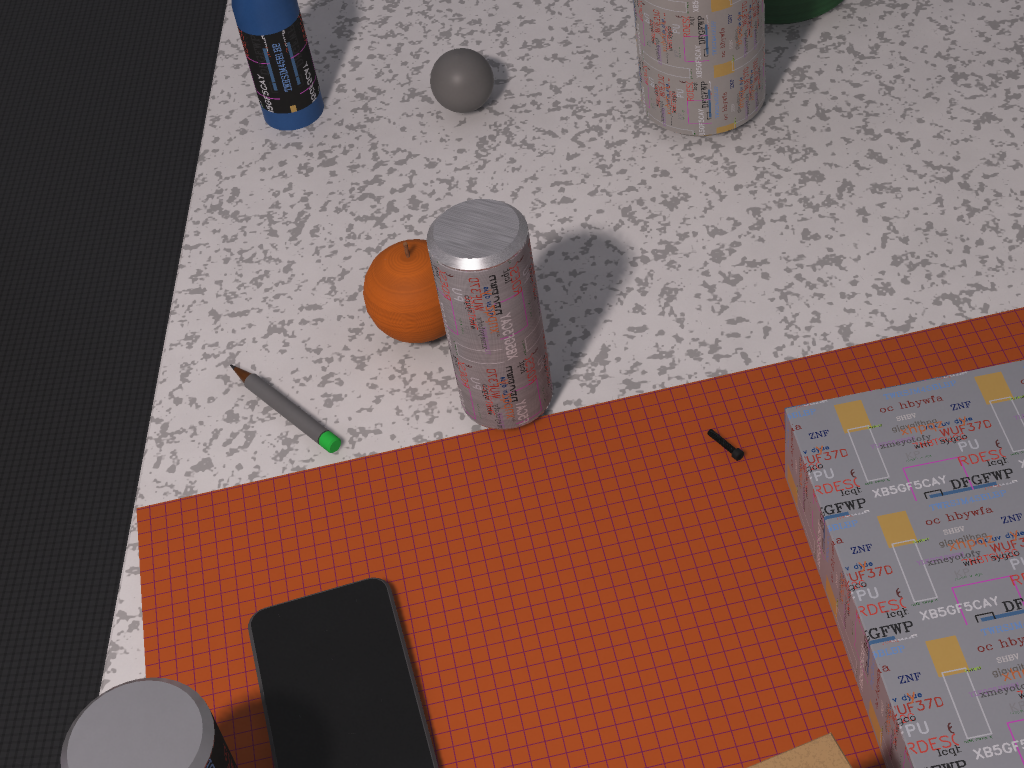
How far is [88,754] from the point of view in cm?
72.5

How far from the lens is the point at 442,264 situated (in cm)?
88.6

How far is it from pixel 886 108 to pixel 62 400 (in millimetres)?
1295

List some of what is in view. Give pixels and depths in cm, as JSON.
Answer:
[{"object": "can", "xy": [491, 312], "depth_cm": 90.3}, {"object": "ball", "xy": [461, 80], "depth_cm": 114.1}]

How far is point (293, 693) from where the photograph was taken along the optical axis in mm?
868

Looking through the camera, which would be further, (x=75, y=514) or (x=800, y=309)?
(x=75, y=514)

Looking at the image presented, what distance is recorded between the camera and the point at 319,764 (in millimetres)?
839

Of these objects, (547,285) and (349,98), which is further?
(349,98)

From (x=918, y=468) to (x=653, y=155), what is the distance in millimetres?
346

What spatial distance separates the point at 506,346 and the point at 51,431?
1298 millimetres

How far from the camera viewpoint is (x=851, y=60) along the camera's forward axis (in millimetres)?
1161

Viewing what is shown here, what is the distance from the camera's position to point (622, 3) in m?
1.234

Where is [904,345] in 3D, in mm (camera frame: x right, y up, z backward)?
(223, 22, -984)

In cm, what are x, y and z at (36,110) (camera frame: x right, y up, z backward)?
(-69.4, 39.9, -252.6)

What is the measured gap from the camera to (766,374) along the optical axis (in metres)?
0.982

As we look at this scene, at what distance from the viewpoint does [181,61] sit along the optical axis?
8.408 ft

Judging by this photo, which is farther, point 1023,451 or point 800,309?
point 800,309

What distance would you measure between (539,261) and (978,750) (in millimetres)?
438
